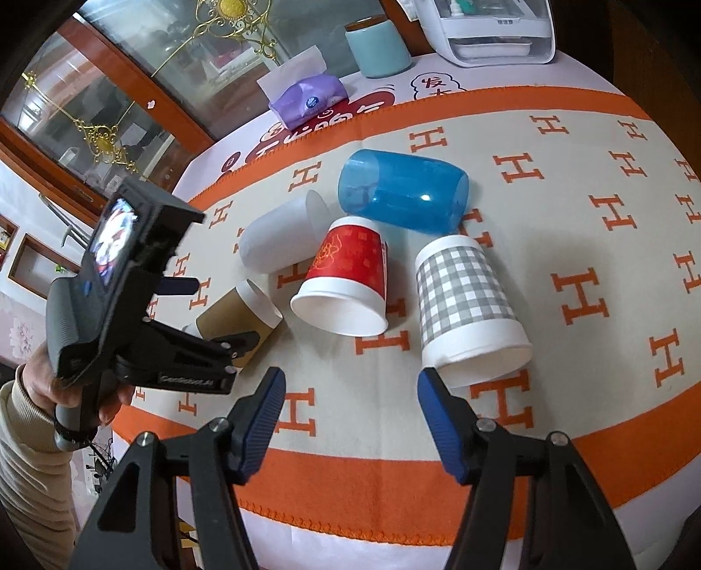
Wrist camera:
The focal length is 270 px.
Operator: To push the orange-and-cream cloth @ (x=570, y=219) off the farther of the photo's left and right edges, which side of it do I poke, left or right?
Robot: right
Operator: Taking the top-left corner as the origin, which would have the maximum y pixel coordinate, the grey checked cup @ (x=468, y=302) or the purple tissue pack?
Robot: the grey checked cup
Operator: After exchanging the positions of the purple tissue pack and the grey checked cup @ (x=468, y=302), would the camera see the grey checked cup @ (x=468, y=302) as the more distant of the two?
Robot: yes
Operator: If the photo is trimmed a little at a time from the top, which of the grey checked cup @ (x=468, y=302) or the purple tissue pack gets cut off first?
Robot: the purple tissue pack
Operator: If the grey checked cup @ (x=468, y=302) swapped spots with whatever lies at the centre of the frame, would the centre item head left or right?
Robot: right
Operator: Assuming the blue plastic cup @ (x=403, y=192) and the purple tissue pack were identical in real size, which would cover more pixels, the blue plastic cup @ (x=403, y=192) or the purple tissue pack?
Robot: the blue plastic cup
